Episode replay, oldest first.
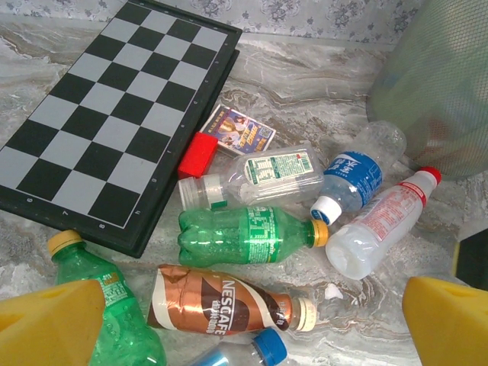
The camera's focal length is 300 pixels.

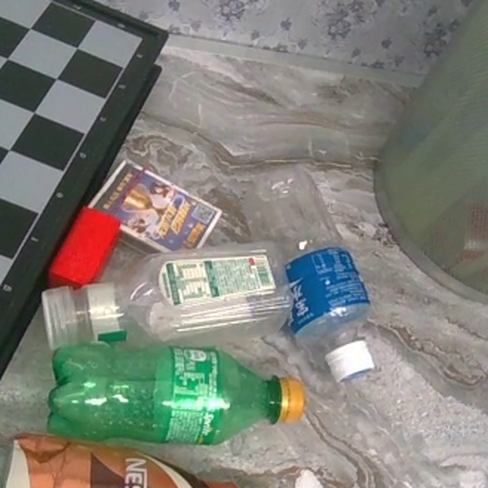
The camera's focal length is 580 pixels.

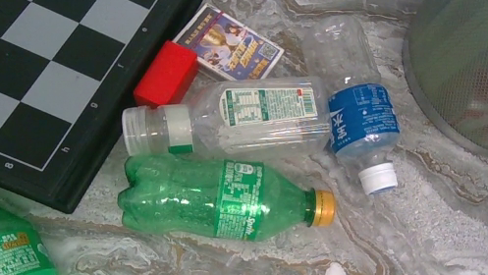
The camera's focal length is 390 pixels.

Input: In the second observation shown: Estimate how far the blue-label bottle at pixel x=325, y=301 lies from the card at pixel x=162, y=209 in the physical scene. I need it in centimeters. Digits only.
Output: 14.6
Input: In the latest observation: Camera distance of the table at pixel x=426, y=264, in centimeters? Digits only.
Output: 36.0
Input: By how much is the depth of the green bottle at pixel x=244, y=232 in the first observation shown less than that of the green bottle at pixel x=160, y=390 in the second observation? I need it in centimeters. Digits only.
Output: 4.7
